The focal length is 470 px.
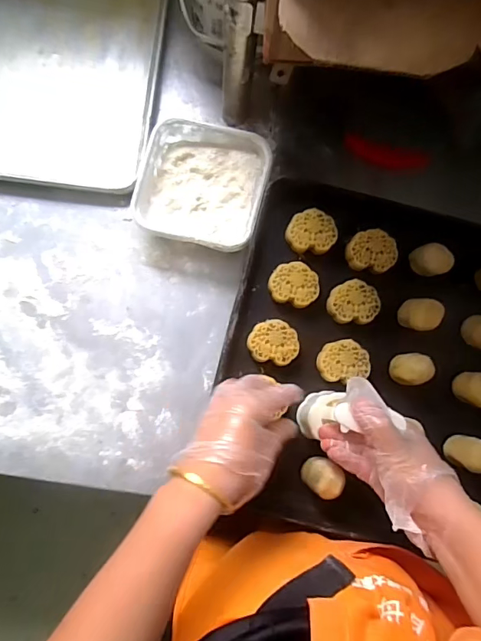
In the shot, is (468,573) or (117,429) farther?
(117,429)

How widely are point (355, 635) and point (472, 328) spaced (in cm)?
39.4

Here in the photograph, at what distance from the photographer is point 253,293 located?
589mm

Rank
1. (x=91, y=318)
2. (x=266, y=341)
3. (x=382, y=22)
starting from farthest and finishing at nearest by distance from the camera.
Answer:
1. (x=91, y=318)
2. (x=266, y=341)
3. (x=382, y=22)

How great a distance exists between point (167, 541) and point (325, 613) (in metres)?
0.130

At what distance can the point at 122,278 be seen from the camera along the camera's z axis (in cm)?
63.7

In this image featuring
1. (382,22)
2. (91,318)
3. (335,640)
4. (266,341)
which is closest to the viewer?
(335,640)

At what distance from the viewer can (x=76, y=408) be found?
24.03 inches

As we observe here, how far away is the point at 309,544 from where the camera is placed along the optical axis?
49.5 centimetres

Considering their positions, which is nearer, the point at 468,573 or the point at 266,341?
the point at 468,573

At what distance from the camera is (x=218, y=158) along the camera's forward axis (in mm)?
635

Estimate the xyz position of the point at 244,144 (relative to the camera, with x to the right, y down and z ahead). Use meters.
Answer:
(0.005, -0.232, 0.622)

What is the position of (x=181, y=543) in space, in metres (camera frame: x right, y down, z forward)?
(-0.047, 0.179, 0.371)

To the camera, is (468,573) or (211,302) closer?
(468,573)

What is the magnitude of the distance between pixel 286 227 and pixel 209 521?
359 millimetres

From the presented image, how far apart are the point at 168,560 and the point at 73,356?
0.334 m

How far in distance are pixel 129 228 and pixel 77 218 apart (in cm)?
7.2

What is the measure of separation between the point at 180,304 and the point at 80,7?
0.467 meters

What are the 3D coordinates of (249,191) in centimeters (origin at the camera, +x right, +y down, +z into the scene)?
(1.1, -17.1, 62.2)

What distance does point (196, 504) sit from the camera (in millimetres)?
380

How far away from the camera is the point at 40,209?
639 millimetres

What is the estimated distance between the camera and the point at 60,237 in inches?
25.14

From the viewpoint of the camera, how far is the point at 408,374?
543 millimetres
